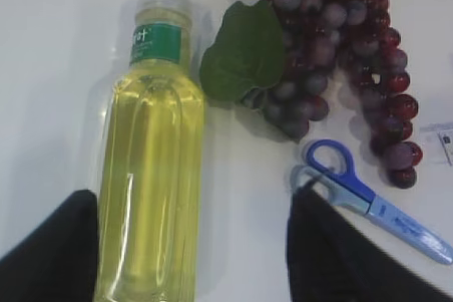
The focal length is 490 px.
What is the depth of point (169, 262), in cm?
26.7
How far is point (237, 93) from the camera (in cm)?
33.0
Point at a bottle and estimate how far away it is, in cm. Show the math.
Location: (149, 194)
Edges: (106, 147), (200, 152)
Apparent size = √((200 - 106)² + (152 - 147)²) = 94 px
Real size ≈ 5.7 cm
Distance from the camera = focal length × real size / apparent size = 490 × 5.7 / 94 = 29.7 cm
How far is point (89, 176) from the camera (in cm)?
33.2
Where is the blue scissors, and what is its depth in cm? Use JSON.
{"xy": [348, 192], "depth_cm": 34.8}
